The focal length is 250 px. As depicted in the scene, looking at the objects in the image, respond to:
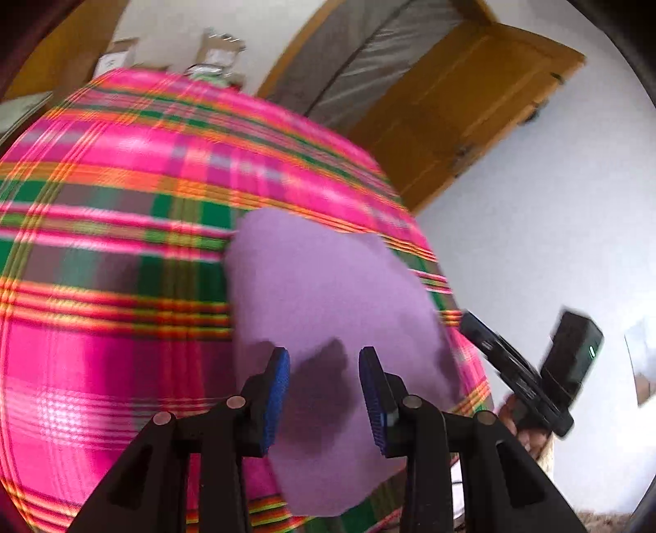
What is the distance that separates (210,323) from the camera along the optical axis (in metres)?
0.165

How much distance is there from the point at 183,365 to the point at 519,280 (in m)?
1.284

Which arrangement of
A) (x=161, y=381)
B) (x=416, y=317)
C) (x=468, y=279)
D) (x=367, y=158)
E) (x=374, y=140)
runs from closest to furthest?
(x=161, y=381) < (x=416, y=317) < (x=367, y=158) < (x=468, y=279) < (x=374, y=140)

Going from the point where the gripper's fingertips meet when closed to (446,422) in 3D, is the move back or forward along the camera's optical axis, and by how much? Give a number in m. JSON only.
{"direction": "back", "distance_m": 0.062}

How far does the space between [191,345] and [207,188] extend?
0.548 feet

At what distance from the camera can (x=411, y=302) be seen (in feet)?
0.808

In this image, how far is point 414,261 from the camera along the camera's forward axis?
16.49 inches

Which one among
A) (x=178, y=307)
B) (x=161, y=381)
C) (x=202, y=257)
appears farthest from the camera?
(x=202, y=257)

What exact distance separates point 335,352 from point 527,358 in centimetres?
118.4

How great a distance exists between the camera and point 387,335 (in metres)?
0.201

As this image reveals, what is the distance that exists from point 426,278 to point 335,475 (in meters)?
0.360

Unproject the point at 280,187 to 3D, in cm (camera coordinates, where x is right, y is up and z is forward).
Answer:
(-5.7, 12.8, 30.3)

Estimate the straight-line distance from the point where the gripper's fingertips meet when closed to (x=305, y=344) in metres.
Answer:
0.028

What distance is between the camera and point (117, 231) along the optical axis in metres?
0.147

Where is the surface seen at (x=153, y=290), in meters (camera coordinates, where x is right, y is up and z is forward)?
(-0.121, -0.002, 0.149)

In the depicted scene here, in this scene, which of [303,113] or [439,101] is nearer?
[439,101]

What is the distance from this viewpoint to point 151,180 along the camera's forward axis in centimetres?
18.9

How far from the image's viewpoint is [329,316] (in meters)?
0.175

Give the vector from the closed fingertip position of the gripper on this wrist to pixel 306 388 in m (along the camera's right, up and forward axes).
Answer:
(-0.011, -0.026, 0.013)

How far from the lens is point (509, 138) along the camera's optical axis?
3.032 ft

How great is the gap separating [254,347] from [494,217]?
1.338 metres

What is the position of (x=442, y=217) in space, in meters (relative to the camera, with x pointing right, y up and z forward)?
(0.677, 0.403, 1.302)

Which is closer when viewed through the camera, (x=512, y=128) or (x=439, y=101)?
(x=512, y=128)

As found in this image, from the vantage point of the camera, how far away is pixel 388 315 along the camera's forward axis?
0.700 ft

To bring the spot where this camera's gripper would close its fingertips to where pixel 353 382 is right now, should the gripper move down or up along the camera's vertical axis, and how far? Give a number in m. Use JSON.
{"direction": "down", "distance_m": 0.029}

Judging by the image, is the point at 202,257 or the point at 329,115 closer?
the point at 202,257

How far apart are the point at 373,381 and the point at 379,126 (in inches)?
70.44
